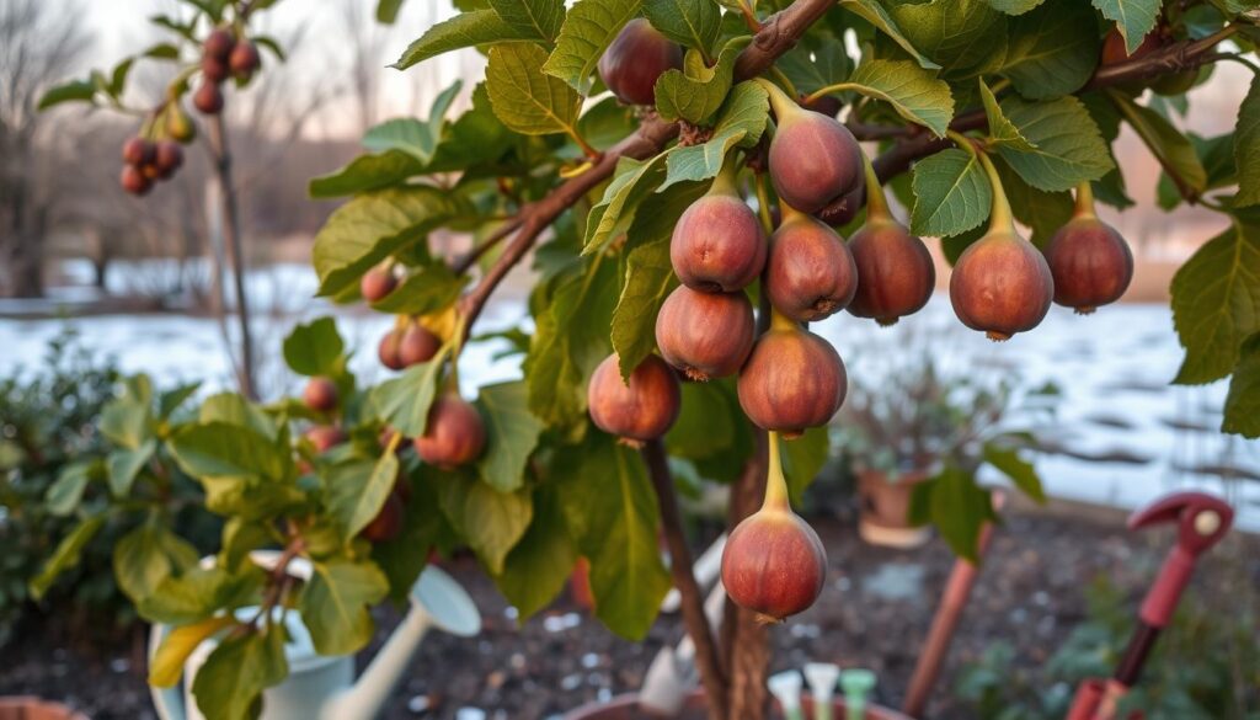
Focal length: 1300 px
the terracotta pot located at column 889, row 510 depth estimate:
2976mm
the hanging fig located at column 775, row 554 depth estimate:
576mm
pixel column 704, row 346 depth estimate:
562mm
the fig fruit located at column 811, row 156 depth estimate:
556mm
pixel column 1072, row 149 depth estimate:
638mm
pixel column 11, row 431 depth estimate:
2038mm
